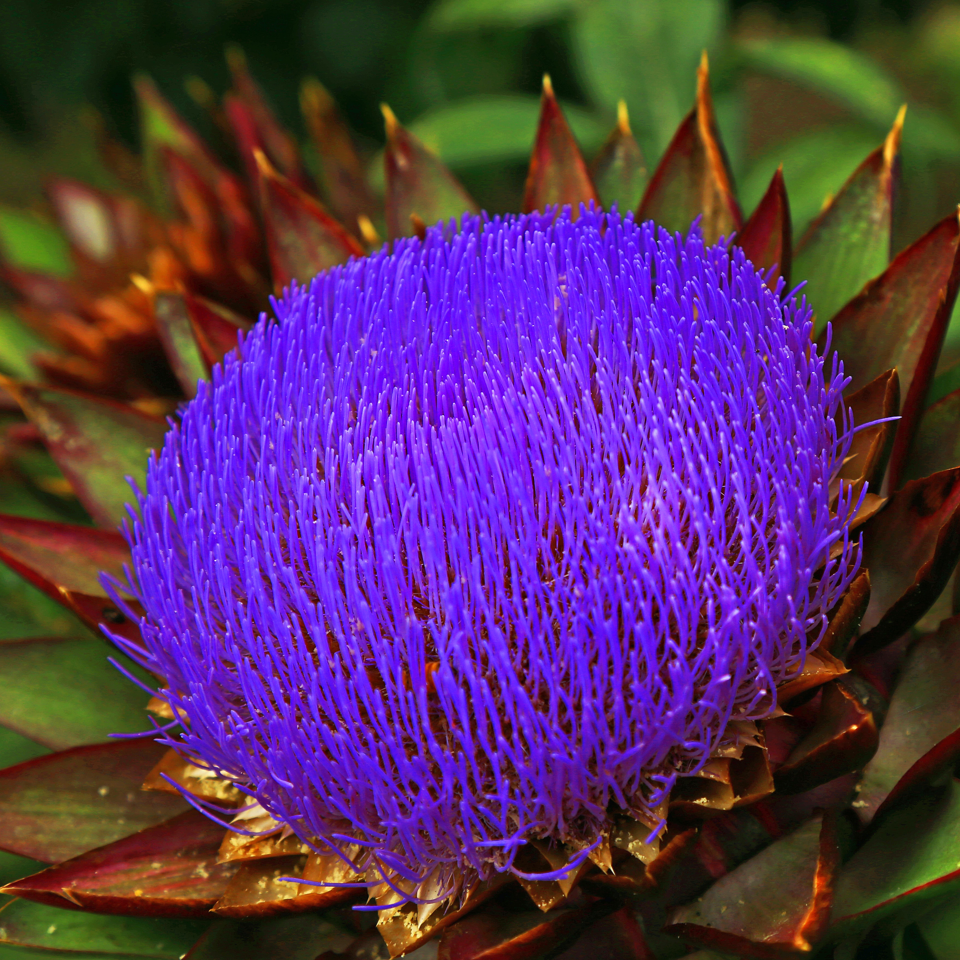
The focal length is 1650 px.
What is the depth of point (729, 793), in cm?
16.9
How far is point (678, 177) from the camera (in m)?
0.21
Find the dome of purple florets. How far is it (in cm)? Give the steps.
Position in the image: (494, 535)
Opposite edges: (172, 732), (817, 351)
Size in pixels = √((817 − 172)² + (732 − 351)²) = 749 px
Actual size ≈ 8.0 cm
Distance = focal length × actual size / size in pixels = 1650 × 8.0 / 749 = 17.6 cm
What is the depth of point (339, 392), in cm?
18.8
